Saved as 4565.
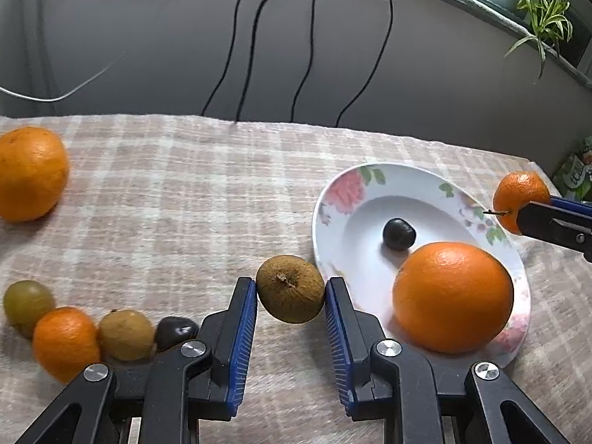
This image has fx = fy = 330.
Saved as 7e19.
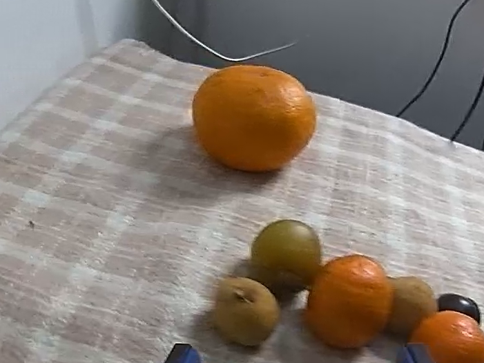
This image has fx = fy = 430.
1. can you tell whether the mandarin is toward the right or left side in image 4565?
left
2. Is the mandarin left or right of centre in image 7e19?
right
